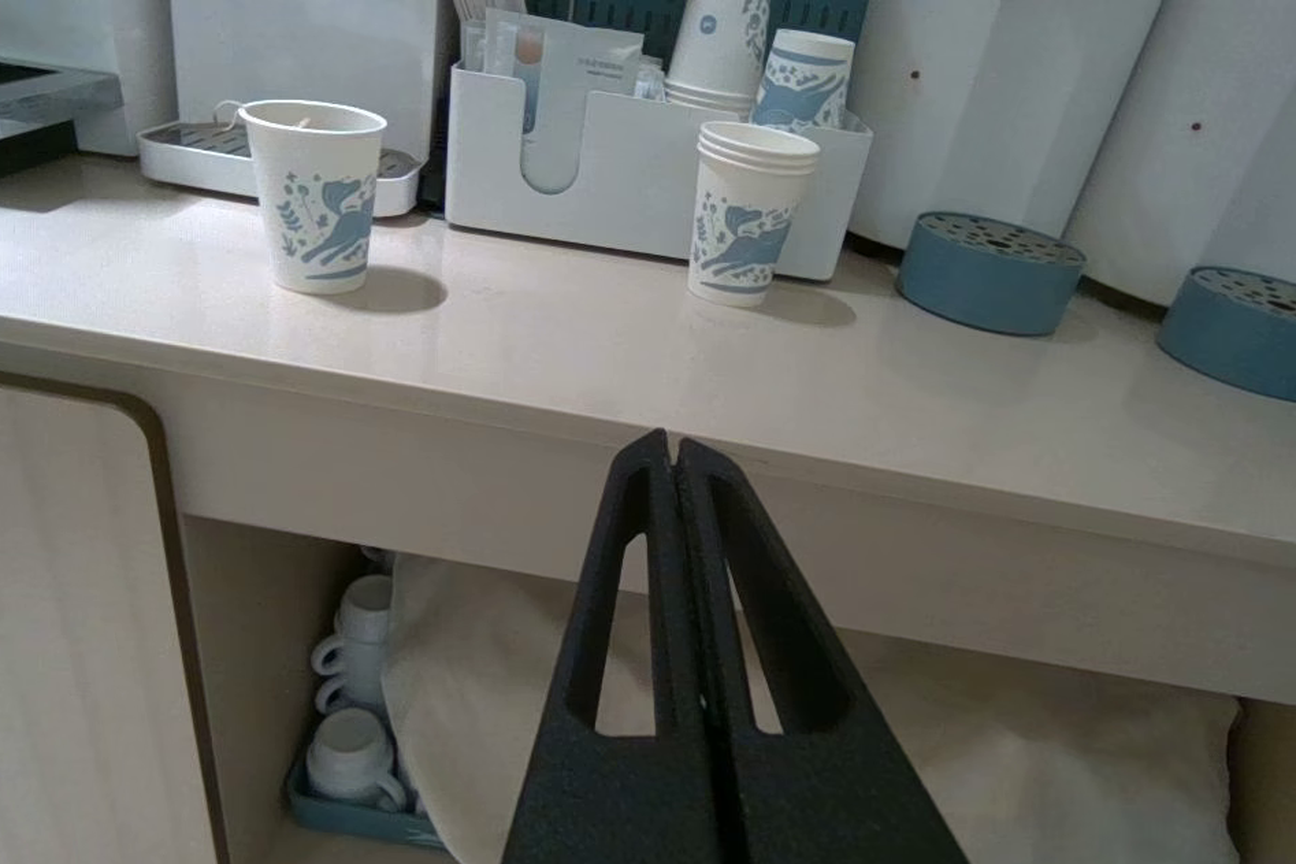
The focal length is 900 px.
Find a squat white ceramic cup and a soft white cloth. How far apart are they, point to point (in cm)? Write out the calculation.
Squat white ceramic cup: pixel (349, 761), depth ≈ 75.7 cm
Soft white cloth: pixel (1066, 757), depth ≈ 68.8 cm
Gap in the image plane ≈ 57.4 cm
Depth gap = 75.7 - 68.8 = 6.9 cm
Straight-line distance = √(gap in the image plane² + depth gap²) = √(57.4² + 6.9²) = 57.8 cm
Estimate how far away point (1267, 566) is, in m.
0.438
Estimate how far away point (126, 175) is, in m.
0.637
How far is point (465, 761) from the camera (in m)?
0.720
